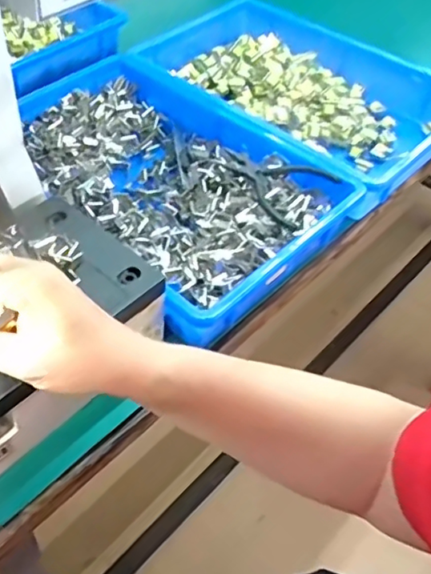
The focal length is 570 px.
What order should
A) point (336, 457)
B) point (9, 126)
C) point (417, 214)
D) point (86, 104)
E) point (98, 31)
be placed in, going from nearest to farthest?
point (336, 457) < point (9, 126) < point (86, 104) < point (98, 31) < point (417, 214)

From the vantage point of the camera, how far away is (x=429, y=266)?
63.97 inches

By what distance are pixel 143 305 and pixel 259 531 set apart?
16.94 inches

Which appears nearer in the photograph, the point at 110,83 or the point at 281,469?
the point at 281,469

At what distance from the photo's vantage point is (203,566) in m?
0.734

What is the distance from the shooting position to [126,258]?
0.442 meters

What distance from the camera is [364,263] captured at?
1.585 meters

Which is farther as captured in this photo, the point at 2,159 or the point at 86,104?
the point at 86,104

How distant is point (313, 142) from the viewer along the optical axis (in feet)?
2.208

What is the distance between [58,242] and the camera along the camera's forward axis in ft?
1.391

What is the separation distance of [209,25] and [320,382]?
0.651 m

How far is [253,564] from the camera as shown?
72.3 centimetres

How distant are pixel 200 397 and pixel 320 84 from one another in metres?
0.530

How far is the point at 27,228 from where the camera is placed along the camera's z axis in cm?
46.0

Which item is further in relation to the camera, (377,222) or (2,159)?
(377,222)

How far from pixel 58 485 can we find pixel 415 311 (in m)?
1.398

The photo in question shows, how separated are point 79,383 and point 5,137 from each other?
0.247 m

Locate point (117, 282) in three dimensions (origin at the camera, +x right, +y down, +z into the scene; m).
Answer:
(-0.075, -0.004, 0.426)

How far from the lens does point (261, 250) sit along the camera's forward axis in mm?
524

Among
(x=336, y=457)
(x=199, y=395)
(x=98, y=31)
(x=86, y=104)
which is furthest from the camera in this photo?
(x=98, y=31)

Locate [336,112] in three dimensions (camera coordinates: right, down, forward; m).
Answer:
(0.145, -0.213, 0.714)

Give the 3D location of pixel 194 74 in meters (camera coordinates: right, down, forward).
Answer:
(-0.030, -0.282, 0.753)

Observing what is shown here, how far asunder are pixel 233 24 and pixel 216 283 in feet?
1.614
